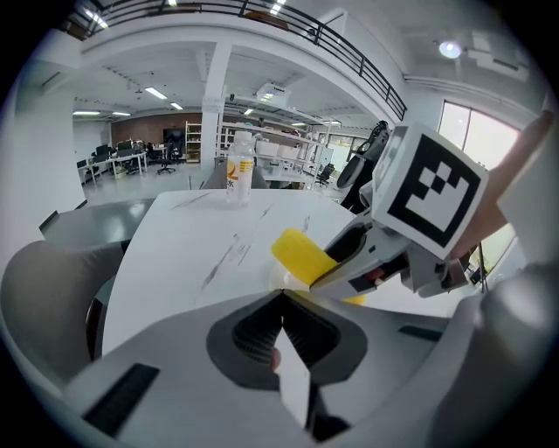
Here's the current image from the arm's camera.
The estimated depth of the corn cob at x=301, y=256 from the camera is 6 in.
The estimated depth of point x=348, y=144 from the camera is 169 in.
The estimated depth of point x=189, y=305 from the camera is 5 in.
